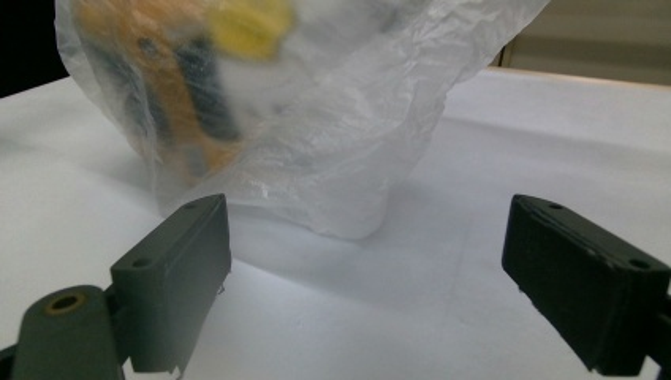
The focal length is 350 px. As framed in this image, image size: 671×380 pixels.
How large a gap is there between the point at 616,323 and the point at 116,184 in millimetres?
335

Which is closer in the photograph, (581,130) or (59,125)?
(581,130)

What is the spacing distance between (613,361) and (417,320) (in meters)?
0.115

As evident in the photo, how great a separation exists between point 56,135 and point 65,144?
3.5 centimetres

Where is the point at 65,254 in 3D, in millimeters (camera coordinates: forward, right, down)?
(232, -183, 44)

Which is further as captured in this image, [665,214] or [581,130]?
[581,130]

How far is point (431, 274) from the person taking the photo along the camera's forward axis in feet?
0.646

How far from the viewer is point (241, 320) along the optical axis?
18.2 centimetres

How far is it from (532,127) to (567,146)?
3.7cm

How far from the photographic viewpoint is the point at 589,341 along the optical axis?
0.069 meters

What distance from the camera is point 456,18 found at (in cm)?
15.8

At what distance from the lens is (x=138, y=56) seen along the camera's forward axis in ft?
0.686

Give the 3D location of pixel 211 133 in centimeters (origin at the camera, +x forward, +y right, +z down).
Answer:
(25.0, -9.0, -4.1)

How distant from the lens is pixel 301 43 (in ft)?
0.774

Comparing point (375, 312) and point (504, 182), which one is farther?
point (504, 182)

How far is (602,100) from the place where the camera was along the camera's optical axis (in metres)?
0.345

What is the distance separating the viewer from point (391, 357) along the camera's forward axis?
16.2cm
